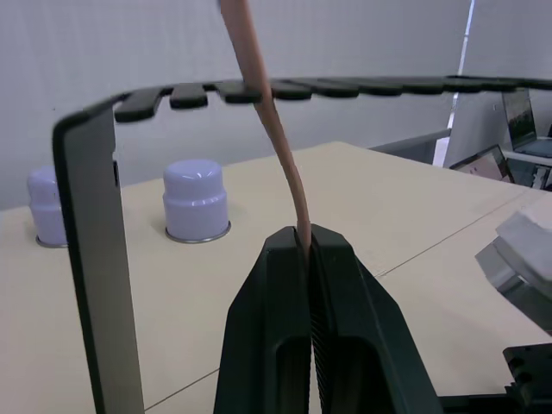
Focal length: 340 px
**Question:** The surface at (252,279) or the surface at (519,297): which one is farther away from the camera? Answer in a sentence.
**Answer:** The more distant is the surface at (519,297).

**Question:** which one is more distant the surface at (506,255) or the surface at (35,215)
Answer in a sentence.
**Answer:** The farther one is the surface at (35,215).

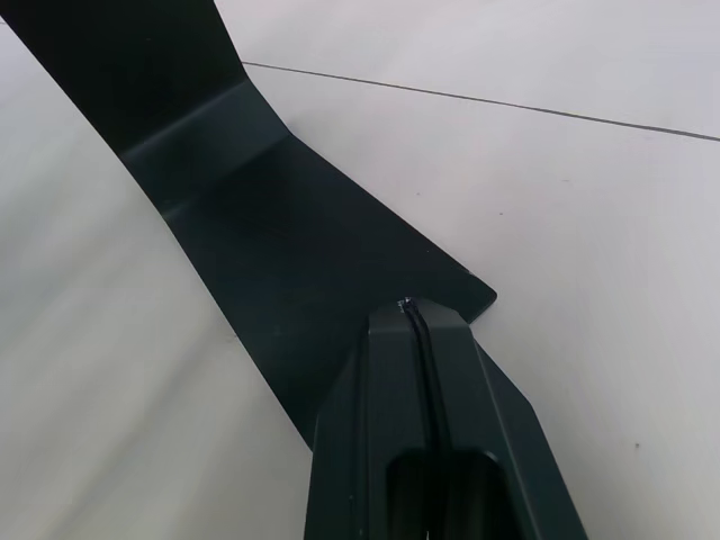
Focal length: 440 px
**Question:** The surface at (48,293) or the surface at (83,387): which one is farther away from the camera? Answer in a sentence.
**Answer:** The more distant is the surface at (48,293).

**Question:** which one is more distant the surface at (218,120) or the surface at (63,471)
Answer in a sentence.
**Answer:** The farther one is the surface at (218,120).

